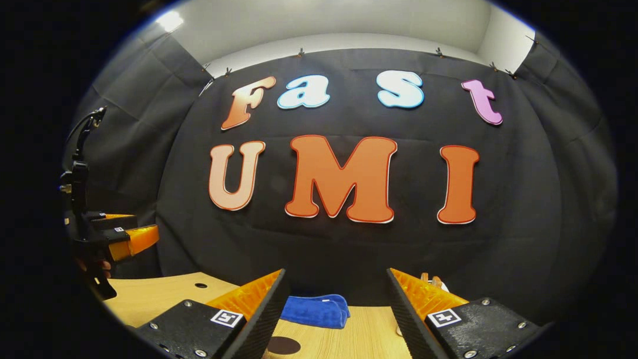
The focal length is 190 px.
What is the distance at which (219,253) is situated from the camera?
687 millimetres

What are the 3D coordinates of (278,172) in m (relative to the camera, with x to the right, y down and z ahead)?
(-0.150, -0.031, 0.698)

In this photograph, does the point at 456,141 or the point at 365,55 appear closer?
the point at 456,141

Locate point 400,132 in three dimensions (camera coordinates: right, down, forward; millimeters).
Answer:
(292, -198, 624)

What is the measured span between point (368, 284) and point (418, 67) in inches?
43.35

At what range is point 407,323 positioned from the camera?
69mm

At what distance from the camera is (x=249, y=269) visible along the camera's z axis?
64.7 cm

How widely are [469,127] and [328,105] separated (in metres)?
0.59

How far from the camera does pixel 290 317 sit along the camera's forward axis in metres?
0.45

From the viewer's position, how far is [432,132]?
59.2cm

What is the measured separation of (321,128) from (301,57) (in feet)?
2.04

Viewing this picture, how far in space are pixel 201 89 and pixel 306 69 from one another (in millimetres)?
912

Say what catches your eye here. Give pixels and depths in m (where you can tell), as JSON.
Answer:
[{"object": "dark coaster", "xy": [283, 345]}, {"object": "blue cloth", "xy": [316, 310], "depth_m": 0.485}]

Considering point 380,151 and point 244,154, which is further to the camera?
point 244,154

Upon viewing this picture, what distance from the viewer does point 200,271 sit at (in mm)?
697

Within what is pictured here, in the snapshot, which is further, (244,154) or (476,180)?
(244,154)

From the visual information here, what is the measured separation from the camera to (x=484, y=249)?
0.45 meters

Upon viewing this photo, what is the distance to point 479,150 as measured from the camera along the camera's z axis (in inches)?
20.63
